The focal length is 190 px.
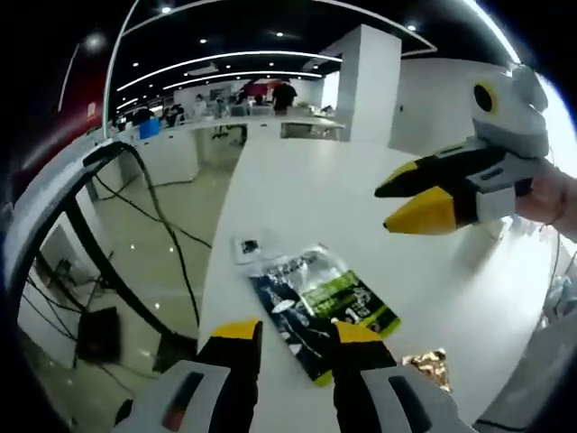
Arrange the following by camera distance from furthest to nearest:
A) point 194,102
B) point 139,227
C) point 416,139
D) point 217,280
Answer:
1. point 194,102
2. point 416,139
3. point 139,227
4. point 217,280

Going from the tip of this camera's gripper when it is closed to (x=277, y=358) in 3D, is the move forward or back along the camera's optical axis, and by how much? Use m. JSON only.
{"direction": "forward", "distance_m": 0.028}

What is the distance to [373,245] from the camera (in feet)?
0.948

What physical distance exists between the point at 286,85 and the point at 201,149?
2217mm

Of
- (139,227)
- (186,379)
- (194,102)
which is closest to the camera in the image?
(186,379)

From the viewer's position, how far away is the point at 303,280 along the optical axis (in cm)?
23.0

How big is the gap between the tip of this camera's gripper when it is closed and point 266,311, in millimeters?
83

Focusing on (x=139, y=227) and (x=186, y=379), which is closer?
(x=186, y=379)

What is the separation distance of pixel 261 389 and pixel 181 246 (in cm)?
149.5

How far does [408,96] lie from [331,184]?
3357 millimetres

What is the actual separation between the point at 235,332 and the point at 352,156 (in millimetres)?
775

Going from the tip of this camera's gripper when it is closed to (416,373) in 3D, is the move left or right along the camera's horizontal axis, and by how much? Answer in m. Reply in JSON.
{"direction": "right", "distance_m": 0.049}

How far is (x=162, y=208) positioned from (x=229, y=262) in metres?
2.058

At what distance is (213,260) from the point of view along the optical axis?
246 millimetres

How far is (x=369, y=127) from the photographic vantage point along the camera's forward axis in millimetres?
2275

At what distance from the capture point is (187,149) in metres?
1.969

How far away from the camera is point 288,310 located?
19.5cm

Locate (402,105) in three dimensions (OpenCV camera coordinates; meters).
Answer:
(1.856, -2.267, 2.412)

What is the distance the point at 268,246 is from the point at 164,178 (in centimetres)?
266.0

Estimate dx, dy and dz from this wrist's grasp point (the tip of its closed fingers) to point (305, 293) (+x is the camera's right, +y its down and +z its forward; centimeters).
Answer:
(1.2, 1.9, 9.1)

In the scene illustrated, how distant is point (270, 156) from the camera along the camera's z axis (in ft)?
2.099

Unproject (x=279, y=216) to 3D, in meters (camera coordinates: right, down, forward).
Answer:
(-0.032, -0.030, 0.336)

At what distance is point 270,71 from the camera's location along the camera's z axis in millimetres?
3609

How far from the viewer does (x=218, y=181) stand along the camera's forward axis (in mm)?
2250

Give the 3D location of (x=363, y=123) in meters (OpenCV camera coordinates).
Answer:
(0.930, -1.546, 2.229)

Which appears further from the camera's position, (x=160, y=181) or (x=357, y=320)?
(x=160, y=181)
